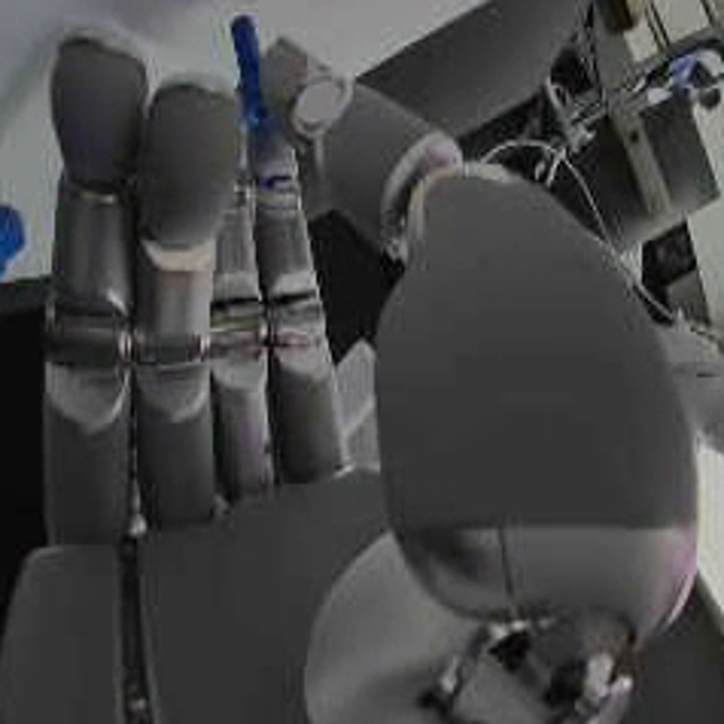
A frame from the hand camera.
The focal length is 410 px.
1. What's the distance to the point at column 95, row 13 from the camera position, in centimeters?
8.7 cm
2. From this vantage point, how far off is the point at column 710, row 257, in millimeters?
2369 mm
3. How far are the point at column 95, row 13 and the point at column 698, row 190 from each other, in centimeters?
142.1 cm
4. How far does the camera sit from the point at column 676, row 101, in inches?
36.1 in
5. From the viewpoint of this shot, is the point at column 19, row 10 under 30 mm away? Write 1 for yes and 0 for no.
0
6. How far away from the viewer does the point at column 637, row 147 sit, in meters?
0.945 m
